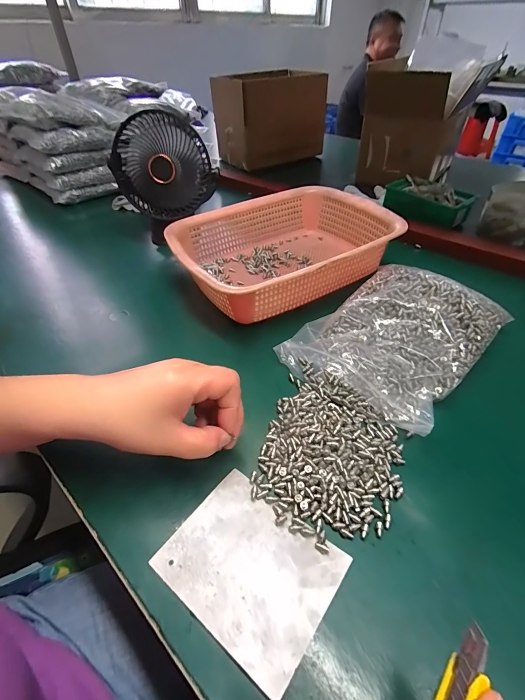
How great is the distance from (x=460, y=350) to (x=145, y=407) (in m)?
0.304

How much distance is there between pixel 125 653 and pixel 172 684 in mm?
61

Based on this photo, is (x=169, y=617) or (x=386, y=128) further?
(x=386, y=128)

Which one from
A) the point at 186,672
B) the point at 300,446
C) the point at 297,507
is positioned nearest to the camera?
the point at 186,672

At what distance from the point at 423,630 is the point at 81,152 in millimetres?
912

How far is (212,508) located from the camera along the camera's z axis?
10.06 inches

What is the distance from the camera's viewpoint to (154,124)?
0.505 meters

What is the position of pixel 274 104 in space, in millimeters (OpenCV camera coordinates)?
(30, -631, 851)

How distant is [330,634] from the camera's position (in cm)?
20.2

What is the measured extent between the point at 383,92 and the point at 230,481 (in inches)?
31.26

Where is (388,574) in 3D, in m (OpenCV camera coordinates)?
(0.086, 0.153, 0.226)

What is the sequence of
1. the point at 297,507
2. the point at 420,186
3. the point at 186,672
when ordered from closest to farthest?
the point at 186,672
the point at 297,507
the point at 420,186

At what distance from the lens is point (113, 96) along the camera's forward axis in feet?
2.601

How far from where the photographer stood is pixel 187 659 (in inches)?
7.64

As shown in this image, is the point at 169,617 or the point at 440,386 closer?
the point at 169,617

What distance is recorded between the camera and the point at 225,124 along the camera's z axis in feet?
3.124

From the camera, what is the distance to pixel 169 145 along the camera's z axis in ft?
1.669

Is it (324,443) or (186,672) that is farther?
(324,443)

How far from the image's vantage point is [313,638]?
200 mm

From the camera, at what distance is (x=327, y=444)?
0.285 m

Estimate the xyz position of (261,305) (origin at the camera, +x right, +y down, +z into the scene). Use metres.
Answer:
(-0.001, -0.054, 0.397)

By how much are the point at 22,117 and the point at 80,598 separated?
0.817 metres

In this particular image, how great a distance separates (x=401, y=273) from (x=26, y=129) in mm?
800
